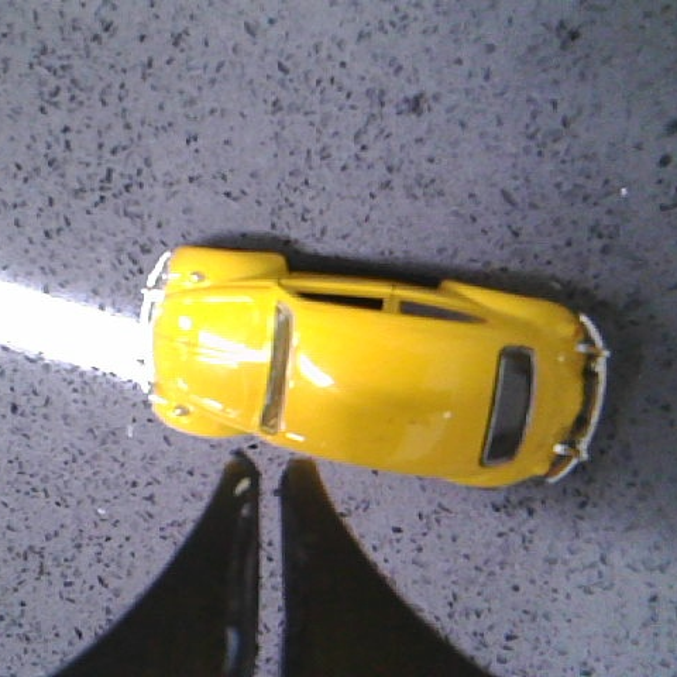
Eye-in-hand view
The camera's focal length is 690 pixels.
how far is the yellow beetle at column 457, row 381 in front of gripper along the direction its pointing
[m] Around 0.033m forward.
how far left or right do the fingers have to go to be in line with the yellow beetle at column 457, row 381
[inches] Roughly 1.6in right for the yellow beetle at column 457, row 381.
